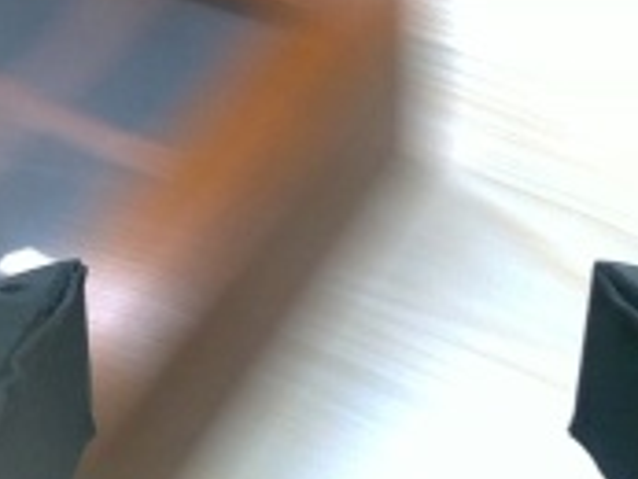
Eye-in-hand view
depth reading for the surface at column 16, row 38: 20.2 centimetres
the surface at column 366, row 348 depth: 19.3 centimetres
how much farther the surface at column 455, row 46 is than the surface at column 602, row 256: 4.6 centimetres
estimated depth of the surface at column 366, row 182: 20.6 centimetres
